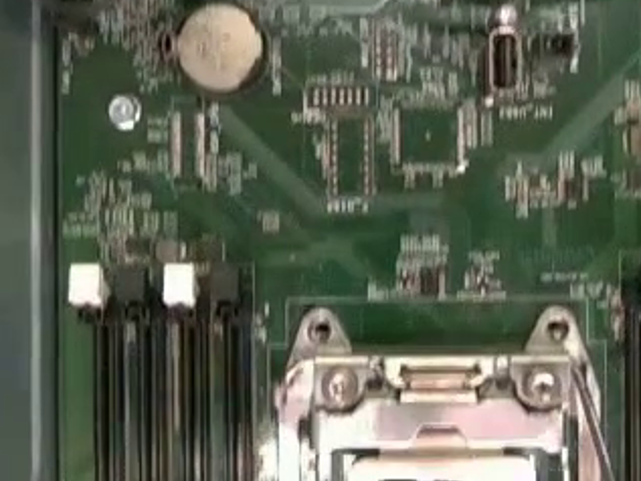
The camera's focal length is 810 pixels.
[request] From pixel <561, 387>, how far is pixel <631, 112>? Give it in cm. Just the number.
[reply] 6.7
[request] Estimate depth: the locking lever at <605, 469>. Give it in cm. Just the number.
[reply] 18.5
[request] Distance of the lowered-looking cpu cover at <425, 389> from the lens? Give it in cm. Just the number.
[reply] 18.4
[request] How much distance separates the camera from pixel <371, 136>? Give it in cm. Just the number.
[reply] 19.0
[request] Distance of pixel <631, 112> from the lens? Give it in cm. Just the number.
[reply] 18.5
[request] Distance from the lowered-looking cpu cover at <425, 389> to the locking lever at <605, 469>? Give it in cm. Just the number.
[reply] 4.7
